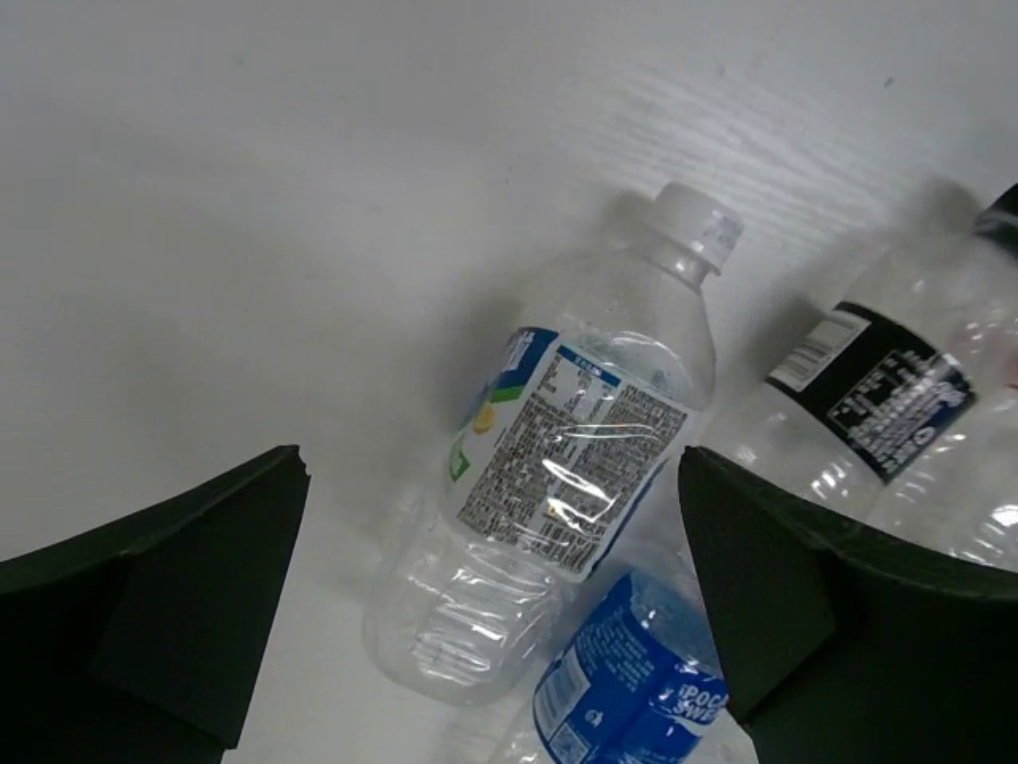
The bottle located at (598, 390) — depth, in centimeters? I'd estimate 19.3 cm.
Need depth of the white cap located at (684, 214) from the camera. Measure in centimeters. The camera is 21.0 cm from the white cap located at (684, 214).
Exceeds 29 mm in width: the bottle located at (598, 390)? Yes
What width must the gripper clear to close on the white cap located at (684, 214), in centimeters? Around 1.9 cm across.
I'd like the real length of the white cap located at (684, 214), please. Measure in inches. It measures roughly 1.3 in.
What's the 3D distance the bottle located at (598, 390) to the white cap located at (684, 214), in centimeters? They're about 7.0 cm apart.
